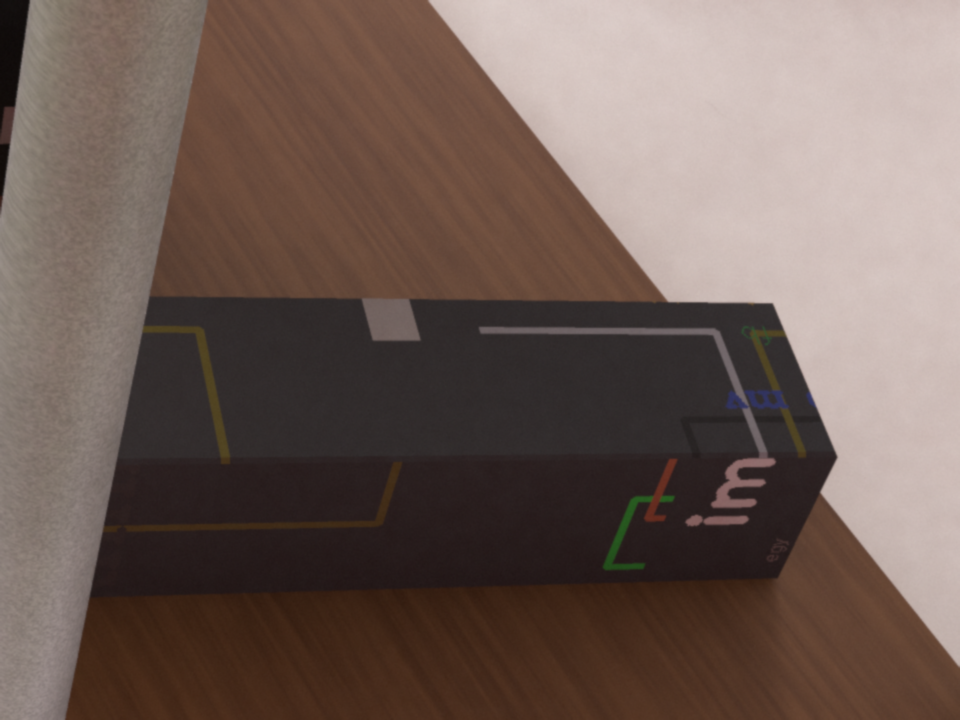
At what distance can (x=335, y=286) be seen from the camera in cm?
55.7

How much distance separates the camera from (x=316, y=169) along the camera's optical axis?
583mm

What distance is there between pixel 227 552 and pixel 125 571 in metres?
0.02

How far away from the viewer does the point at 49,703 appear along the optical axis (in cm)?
30.5

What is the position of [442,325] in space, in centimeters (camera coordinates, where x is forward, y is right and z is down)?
(49.7, -0.7, -0.7)

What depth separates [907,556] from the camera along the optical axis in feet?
1.83

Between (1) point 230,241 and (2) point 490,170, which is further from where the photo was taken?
(2) point 490,170

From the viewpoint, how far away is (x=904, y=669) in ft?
1.69

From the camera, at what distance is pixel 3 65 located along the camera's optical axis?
50.5 centimetres

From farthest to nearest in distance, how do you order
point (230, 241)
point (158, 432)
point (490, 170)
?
point (490, 170) > point (230, 241) > point (158, 432)

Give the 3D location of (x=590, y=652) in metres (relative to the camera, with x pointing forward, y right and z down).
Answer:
(0.499, 0.022, 0.058)

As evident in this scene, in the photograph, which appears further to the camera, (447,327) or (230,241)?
(230,241)

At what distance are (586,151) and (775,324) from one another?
12.5 centimetres

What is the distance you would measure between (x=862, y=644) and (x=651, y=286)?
10.7 centimetres

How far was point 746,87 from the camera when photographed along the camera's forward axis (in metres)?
0.67

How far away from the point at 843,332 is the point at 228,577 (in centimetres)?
19.1

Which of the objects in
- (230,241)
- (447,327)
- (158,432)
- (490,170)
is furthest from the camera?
(490,170)

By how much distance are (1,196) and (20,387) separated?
274mm

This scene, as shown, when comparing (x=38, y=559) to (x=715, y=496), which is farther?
(x=715, y=496)

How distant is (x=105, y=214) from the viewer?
0.809 ft

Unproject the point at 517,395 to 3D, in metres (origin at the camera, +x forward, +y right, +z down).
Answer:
(0.488, 0.007, 0.007)

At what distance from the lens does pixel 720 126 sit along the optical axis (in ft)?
2.14

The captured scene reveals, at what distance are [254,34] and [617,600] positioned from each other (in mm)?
185
